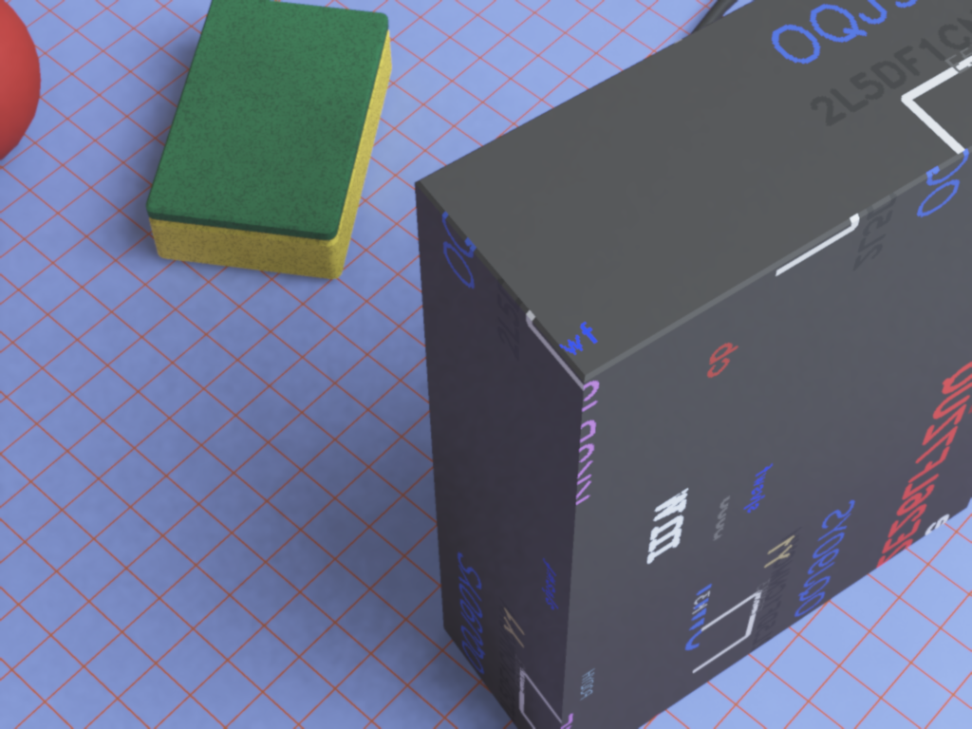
The distance from the camera to the point at (584, 344) is 0.357 meters.
The sponge at (272, 138) lies at roughly 0.628 meters from the camera.
From where the picture was taken, the point at (458, 268) is about 0.382 meters away.
The distance from the sponge at (272, 138) to the point at (578, 245) is 0.278 meters.
